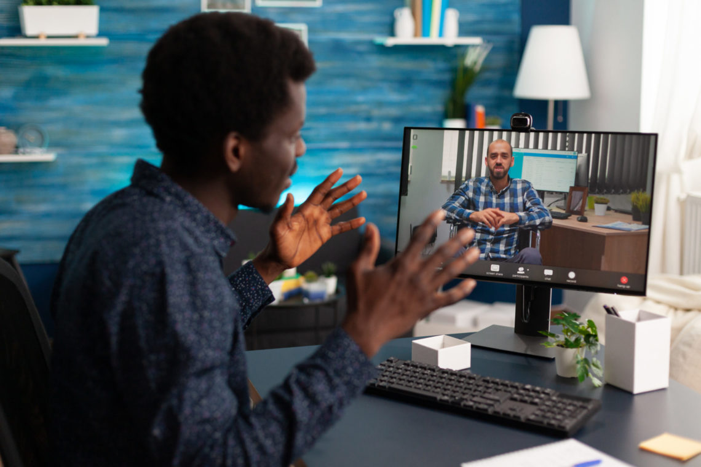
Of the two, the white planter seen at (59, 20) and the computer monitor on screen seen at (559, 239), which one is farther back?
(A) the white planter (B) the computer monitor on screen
A
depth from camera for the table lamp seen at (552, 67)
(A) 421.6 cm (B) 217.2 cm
A
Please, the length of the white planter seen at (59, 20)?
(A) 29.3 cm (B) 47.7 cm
A
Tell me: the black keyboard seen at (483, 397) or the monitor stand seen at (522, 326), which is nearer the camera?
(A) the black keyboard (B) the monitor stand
A
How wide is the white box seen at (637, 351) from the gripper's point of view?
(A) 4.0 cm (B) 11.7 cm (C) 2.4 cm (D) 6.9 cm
B
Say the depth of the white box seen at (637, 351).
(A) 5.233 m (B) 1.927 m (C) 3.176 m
B
